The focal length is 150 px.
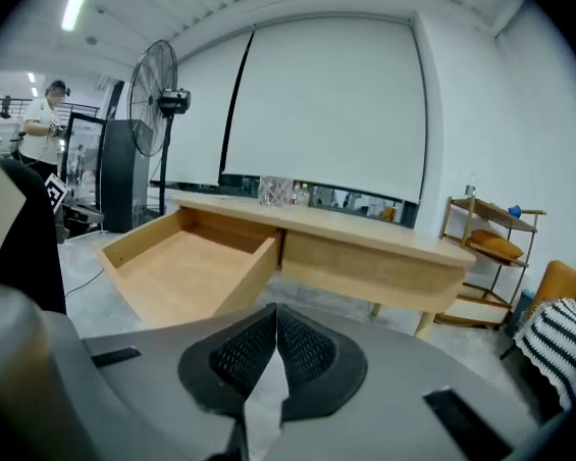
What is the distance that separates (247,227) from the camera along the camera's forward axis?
39.8 centimetres

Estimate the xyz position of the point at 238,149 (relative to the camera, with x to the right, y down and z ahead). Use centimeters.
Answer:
(-46.3, -76.5, 130.6)

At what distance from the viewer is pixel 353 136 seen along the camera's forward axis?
1.004 meters

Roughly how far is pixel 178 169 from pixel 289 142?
1.427 m

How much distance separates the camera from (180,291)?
0.228 m

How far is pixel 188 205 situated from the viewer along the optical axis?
33.7cm

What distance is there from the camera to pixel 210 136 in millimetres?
1366

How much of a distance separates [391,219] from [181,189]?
7.829 feet

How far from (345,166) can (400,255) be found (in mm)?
1002

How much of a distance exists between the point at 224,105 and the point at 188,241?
163.9 centimetres

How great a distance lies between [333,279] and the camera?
0.293 metres

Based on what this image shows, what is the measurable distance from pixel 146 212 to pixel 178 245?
4.219 feet

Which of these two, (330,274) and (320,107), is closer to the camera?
(330,274)

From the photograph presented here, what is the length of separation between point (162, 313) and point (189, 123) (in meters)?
2.134

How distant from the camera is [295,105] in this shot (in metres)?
1.079

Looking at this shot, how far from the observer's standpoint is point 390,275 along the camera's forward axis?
257mm

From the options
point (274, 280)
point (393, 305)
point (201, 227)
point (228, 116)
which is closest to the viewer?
point (393, 305)

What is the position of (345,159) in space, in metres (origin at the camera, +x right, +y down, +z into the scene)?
(0.429, -0.526, 1.059)

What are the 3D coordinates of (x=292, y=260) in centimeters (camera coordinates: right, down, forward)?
(0.9, 6.2, 31.3)

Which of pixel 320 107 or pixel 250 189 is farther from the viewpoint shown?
pixel 250 189

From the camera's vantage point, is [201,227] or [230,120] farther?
[230,120]

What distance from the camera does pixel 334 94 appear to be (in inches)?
38.12

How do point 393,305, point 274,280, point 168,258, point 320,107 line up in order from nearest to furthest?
point 393,305 < point 168,258 < point 274,280 < point 320,107
